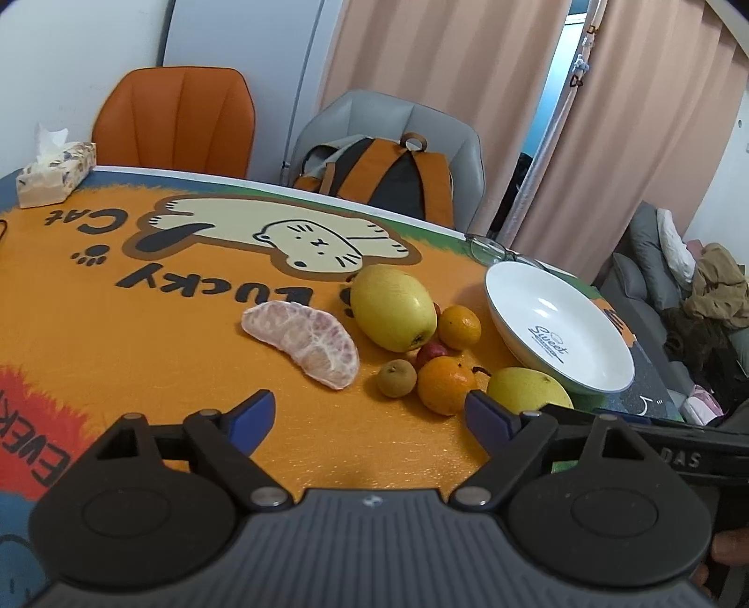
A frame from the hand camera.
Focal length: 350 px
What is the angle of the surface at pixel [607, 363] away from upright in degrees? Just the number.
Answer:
45
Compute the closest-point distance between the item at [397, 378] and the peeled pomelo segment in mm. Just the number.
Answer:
14
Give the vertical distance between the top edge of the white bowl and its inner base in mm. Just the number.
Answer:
34
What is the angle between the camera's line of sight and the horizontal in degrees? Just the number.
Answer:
36
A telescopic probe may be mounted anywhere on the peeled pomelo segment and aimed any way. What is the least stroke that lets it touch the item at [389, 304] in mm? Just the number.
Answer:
16
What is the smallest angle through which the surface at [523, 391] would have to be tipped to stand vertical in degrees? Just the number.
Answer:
59
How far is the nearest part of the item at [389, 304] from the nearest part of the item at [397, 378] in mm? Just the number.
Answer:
16
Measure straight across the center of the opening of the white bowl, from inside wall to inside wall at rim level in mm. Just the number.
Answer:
192
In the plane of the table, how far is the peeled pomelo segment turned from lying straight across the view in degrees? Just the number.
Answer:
28
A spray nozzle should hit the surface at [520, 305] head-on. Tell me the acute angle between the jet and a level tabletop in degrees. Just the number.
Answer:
66
